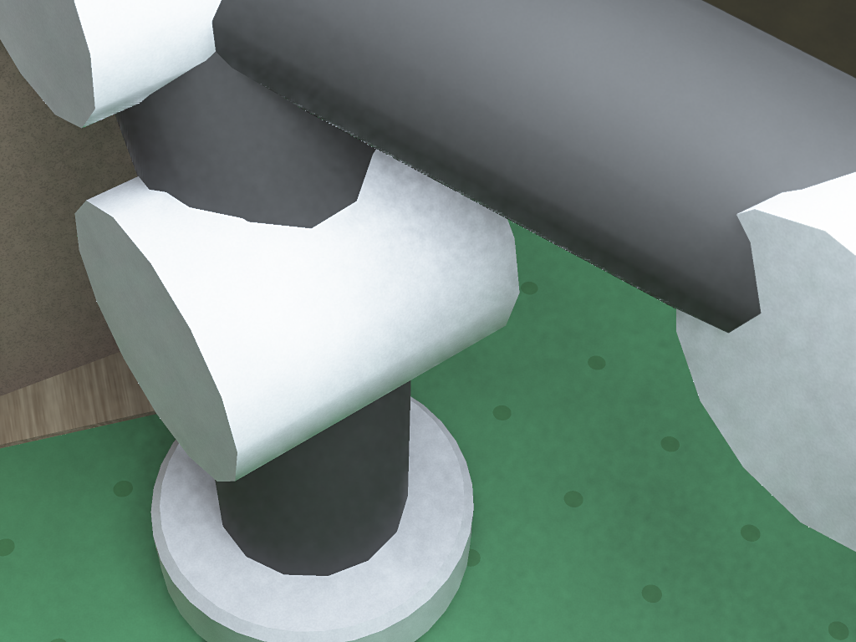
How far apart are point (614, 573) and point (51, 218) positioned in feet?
0.92

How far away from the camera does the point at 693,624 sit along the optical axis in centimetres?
58.5

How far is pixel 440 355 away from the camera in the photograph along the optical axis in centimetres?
47.0

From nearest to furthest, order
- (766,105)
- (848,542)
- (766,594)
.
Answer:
(766,105)
(848,542)
(766,594)

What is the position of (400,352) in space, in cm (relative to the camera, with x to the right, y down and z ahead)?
(-0.9, 1.0, 44.7)

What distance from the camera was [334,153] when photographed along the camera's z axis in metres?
0.42

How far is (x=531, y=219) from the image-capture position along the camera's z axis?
38.3 centimetres

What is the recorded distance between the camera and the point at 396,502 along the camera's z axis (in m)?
0.55

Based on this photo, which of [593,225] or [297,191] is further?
[297,191]

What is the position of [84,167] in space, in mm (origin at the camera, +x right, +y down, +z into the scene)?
(-140, -62, 572)

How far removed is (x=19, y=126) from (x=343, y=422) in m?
0.18

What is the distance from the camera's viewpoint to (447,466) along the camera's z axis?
0.59 m

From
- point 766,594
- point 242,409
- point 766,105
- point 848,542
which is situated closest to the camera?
point 766,105

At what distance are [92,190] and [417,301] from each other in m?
0.20

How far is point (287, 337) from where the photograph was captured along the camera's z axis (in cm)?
41.9

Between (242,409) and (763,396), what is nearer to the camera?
(763,396)

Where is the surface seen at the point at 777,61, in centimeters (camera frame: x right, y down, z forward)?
(9.0, -6.7, 36.3)

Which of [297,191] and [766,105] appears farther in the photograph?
[297,191]

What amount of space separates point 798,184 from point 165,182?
0.610 feet

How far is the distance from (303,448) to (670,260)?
0.17m

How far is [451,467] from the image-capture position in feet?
1.93

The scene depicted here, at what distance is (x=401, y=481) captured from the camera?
551 millimetres

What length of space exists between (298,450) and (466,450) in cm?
16.3
